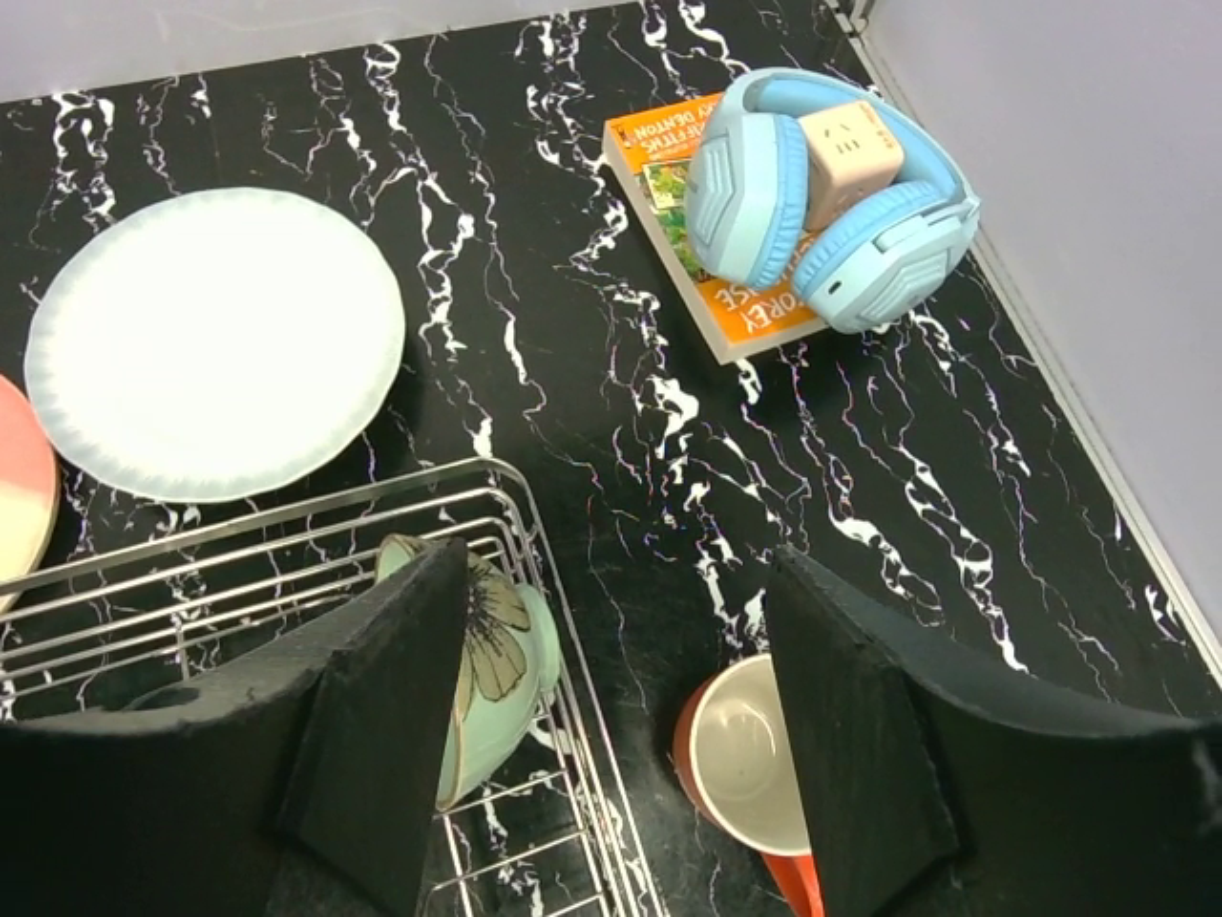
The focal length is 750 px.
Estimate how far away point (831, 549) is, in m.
0.463
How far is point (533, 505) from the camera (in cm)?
44.4
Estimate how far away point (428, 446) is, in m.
0.463
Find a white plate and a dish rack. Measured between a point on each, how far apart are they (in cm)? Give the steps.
White plate: at (214, 352), depth ≈ 45.7 cm
Dish rack: at (117, 625), depth ≈ 40.9 cm
Gap across the image ≈ 16.1 cm
Depth gap = 45.7 - 40.9 = 4.8 cm
Straight-line distance = √(gap across the image² + depth gap²) = √(16.1² + 4.8²) = 16.8 cm
